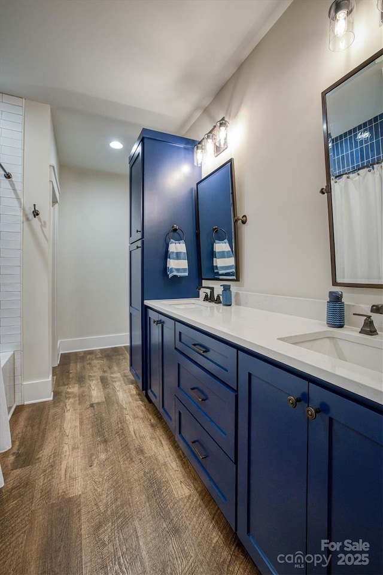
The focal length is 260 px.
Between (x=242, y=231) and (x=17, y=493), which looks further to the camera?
(x=242, y=231)

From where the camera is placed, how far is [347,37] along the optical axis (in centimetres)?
113

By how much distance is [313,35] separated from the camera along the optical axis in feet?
4.39

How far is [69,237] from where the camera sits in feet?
12.5

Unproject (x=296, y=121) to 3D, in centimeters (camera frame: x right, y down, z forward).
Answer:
(59, -94, 145)

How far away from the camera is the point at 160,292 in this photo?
2.33 meters

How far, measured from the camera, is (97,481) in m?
1.41

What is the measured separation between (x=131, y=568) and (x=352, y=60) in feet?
7.55

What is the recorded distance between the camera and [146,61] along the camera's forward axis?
1.89 m

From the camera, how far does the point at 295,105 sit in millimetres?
1455

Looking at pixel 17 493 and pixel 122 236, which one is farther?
pixel 122 236

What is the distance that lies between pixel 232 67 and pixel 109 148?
183 cm

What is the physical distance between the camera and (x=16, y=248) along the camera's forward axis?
230 centimetres

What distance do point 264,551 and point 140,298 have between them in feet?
5.88

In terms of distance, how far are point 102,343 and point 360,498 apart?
390 cm

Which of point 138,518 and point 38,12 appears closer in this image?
point 138,518

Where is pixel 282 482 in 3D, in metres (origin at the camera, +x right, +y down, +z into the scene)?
(0.27, 0.58, 0.76)

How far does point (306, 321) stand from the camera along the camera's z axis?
50.9 inches

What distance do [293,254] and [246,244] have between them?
0.46 m

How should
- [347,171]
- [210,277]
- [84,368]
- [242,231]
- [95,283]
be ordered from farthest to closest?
1. [95,283]
2. [84,368]
3. [210,277]
4. [242,231]
5. [347,171]

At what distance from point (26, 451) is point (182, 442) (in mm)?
1060

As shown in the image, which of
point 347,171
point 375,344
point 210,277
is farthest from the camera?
point 210,277

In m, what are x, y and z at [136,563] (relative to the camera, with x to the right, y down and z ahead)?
(-0.21, 1.07, 0.99)
